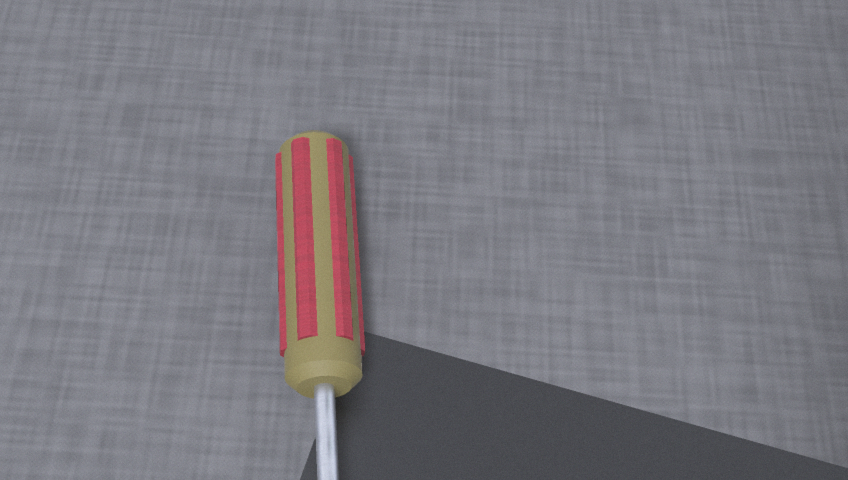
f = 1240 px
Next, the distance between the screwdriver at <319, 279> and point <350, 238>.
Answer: Approximately 1.9 centimeters.
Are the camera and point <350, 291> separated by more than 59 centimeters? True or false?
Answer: False.
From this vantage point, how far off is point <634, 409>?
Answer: 33.8 centimeters, roughly.
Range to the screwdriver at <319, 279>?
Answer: Maybe 33.0 centimeters.
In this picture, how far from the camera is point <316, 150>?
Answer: 35.2 centimeters.
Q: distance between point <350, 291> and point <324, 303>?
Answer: About 0.9 centimeters.
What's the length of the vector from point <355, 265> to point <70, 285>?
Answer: Roughly 8.1 centimeters in a straight line.
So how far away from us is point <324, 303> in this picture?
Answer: Close to 32.6 centimeters.
